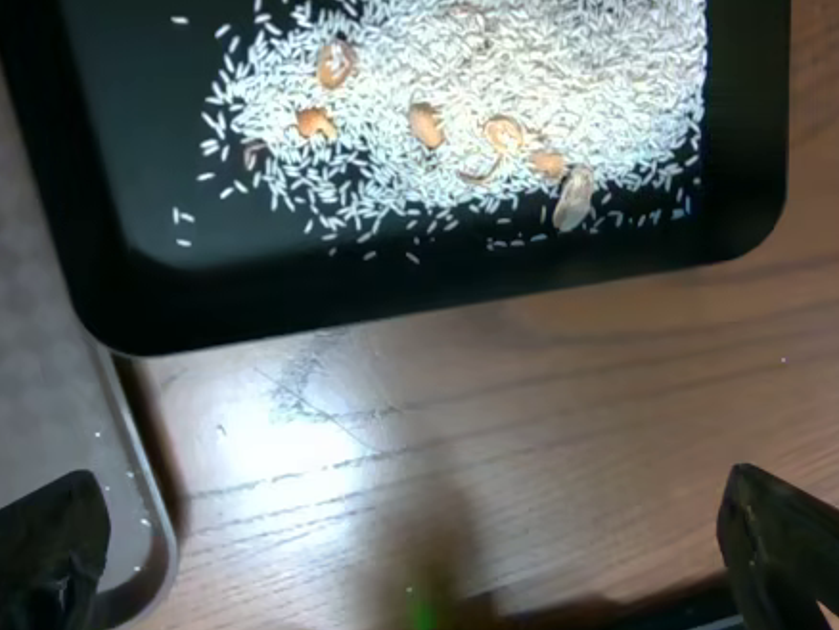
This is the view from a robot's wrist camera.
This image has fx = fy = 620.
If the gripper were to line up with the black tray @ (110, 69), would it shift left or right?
left
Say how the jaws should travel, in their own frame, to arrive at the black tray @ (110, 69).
left: 4.5 inches / up: 2.0 inches / forward: 7.2 inches
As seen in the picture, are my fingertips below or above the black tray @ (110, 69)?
below
